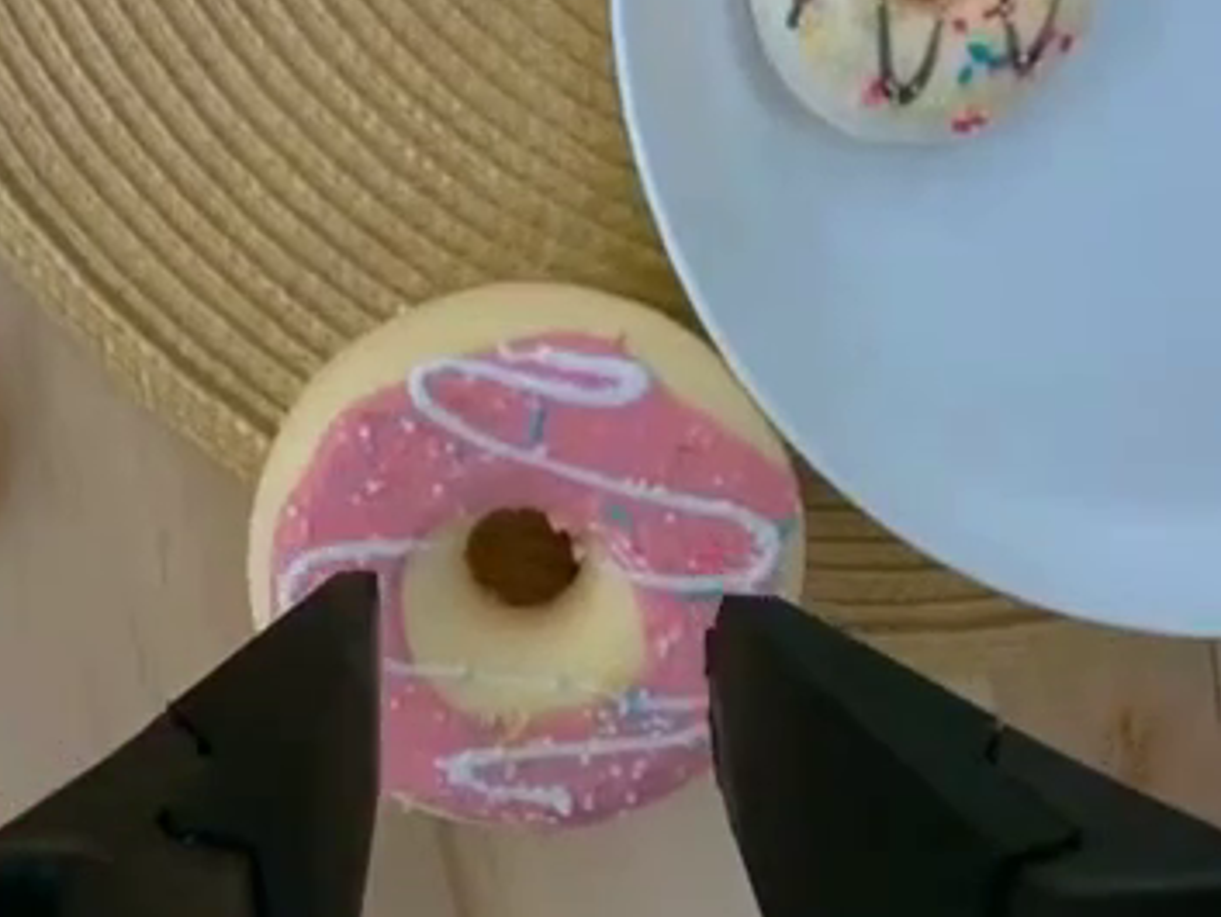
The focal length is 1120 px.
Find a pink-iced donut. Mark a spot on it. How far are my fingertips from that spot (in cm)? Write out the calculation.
Where the fingertips would meet: pixel (559, 630), depth ≈ 11.0 cm
Pink-iced donut: pixel (527, 403), depth ≈ 15.3 cm
Forward = object depth - fingertip depth = 15.3 - 11.0 = 4.3 cm
Right of the fingertips ≈ 0.0 cm
Down from the fingertips ≈ -2.3 cm
Total distance = sqrt(forward^2 + right^2 + down^2) = sqrt(4.3^2 + 0.0^2 + (-2.3)^2) = 4.9 cm
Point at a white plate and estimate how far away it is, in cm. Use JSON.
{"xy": [1143, 333], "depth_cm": 16.9}
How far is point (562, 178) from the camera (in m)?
0.177
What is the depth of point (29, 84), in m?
0.172
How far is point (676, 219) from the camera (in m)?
0.155
